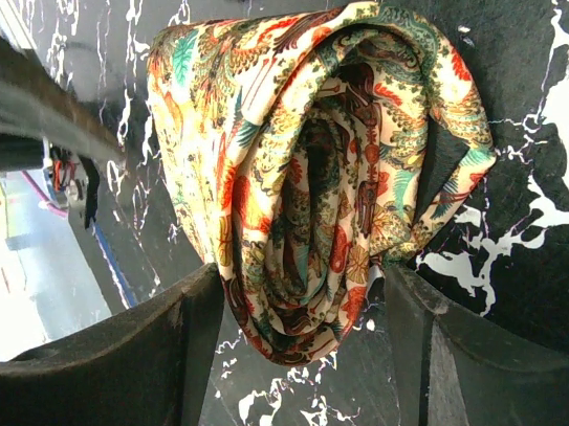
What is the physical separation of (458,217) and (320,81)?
6.2cm

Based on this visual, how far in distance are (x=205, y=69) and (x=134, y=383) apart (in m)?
0.073

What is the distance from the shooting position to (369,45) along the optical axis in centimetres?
10.5

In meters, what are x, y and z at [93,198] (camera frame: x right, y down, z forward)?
(-0.163, -0.012, 0.406)

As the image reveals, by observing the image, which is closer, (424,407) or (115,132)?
(424,407)

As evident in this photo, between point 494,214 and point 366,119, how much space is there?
0.044m

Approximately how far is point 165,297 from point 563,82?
107mm

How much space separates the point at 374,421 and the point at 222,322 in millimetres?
111

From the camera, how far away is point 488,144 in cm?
11.3

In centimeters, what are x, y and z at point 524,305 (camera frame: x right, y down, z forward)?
(6.5, 2.5, 11.6)

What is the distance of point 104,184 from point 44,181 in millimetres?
199

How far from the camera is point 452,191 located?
0.406 feet

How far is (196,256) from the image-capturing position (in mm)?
268

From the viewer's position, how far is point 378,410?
0.169 metres

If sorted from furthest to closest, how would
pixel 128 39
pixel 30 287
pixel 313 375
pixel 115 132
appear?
pixel 30 287, pixel 115 132, pixel 128 39, pixel 313 375

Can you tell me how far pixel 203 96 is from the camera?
0.114m

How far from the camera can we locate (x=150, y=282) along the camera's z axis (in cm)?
33.8

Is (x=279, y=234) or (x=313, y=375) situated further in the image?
(x=313, y=375)

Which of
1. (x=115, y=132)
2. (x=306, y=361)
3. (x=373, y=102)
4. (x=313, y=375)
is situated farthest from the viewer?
(x=115, y=132)

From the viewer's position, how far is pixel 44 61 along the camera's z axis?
444 mm

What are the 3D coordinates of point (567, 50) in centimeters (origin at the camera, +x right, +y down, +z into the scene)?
(6.4, -3.7, 9.8)

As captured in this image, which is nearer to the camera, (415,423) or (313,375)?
(415,423)

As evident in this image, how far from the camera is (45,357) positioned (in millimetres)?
75
